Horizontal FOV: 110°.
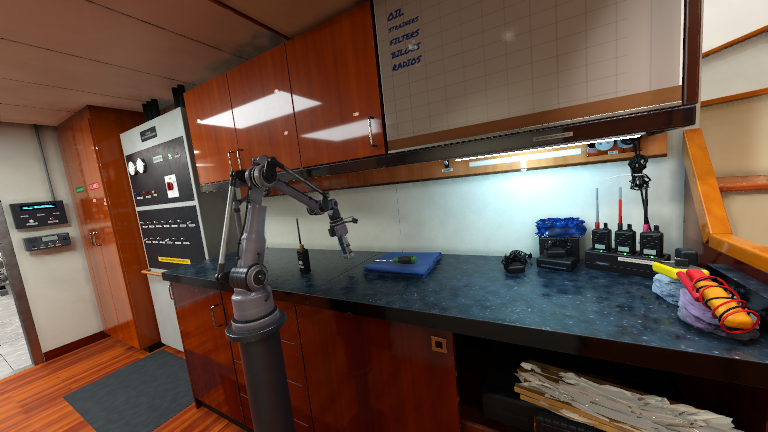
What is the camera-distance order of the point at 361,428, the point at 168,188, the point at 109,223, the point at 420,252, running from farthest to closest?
the point at 109,223
the point at 168,188
the point at 420,252
the point at 361,428

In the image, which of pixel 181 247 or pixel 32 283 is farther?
pixel 32 283

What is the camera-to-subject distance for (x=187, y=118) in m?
1.793

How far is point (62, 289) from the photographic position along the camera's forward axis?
2.558 meters

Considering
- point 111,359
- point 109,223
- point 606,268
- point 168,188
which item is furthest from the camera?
point 111,359

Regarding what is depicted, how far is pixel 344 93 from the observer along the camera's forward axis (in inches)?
44.75

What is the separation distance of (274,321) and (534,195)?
3.492ft

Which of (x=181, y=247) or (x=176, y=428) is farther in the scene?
(x=181, y=247)

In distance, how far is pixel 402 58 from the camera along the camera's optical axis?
99.1 cm

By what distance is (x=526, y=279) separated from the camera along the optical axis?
3.039ft

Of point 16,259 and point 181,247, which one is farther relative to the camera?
point 16,259

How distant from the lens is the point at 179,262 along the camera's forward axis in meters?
2.083

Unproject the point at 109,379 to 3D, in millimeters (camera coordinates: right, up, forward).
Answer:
(-2111, -1257, 2096)

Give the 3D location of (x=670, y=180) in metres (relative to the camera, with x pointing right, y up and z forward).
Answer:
(0.960, 0.119, 0.913)

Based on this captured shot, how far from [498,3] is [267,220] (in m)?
1.759

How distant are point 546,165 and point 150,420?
2.566m

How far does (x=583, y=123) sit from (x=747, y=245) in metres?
0.459

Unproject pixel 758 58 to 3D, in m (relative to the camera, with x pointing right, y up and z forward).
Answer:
(1.633, 0.687, 1.188)

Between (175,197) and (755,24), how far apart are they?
3474 millimetres

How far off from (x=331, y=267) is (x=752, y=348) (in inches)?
48.55

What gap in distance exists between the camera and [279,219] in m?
1.880

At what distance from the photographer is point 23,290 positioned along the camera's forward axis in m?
2.361

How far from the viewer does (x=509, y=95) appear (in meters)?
0.847
